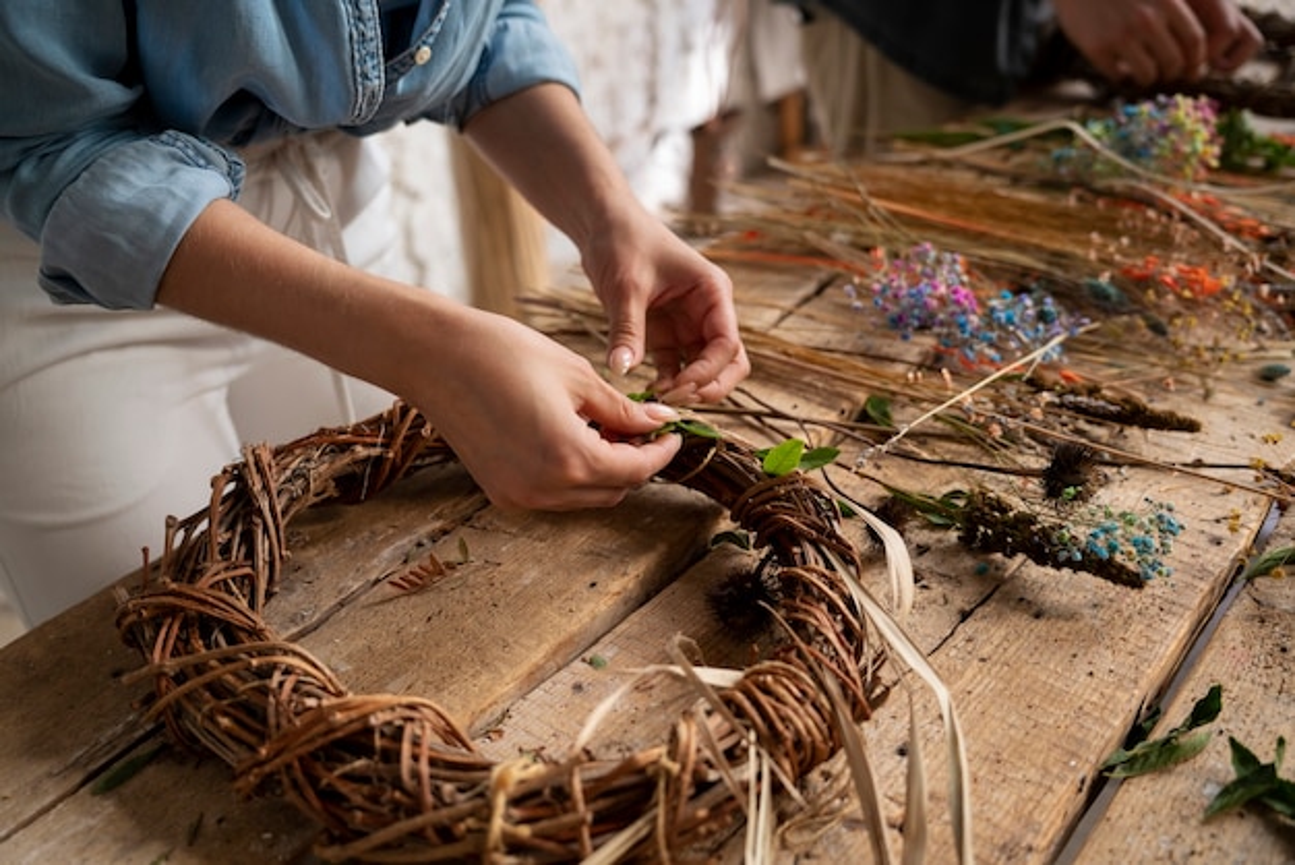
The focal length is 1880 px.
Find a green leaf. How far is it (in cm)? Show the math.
Pixel: (1169, 741)
Opposite edges: (1111, 777), (1221, 706)
Apparent size = √((1221 − 1111)² + (777 − 706)²) = 131 px
Actual size ≈ 7.5 cm
Depth = focal length × actual size / apparent size = 1880 × 7.5 / 131 = 107.6 cm
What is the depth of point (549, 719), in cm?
112.6
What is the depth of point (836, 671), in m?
1.071
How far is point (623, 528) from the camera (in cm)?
128.9
